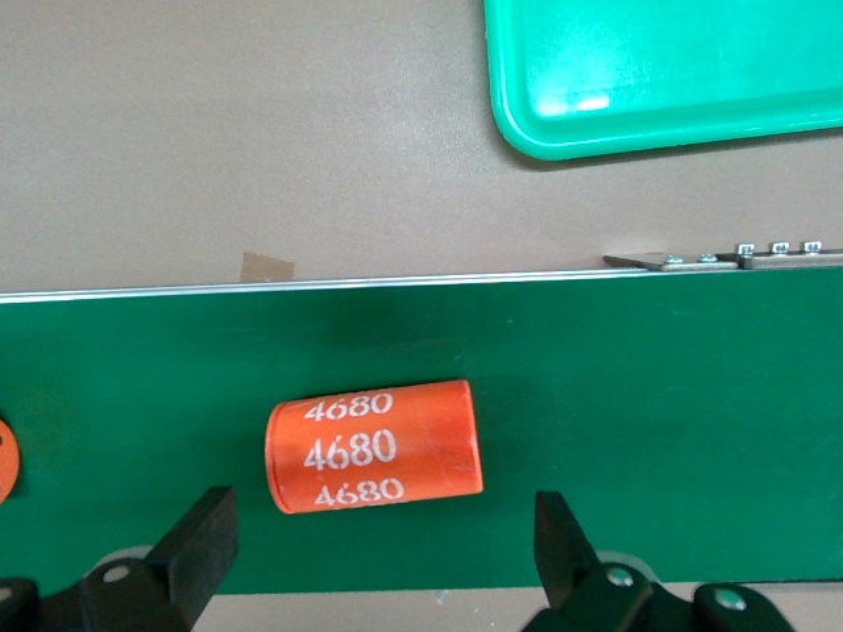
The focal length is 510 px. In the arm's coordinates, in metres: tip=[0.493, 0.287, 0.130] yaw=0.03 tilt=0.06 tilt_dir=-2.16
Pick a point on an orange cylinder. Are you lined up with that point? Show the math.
Orange cylinder: at (376, 445)
Going straight down, the gripper lands at: (398, 462)
Error right in the picture: about -0.009 m
Error up in the picture: about 0.006 m
Picture right, in the arm's axes = (cos(yaw), sin(yaw)) = (cos(0.03), sin(0.03)) = (1.000, 0.030)
Picture up, in the arm's axes = (-sin(yaw), cos(yaw)) = (-0.030, 1.000)
Move = error right * picture right + error up * picture up = -0.009 * (1.000, 0.030) + 0.006 * (-0.030, 1.000) = (-0.009, 0.006) m
New position = tip + move = (0.493, 0.287) + (-0.009, 0.006) = (0.484, 0.293) m
Length of the move = sqrt((-0.009)^2 + 0.006^2) = 0.011 m
Lined up (within 0.02 m)? 0.011 < 0.02, so yes
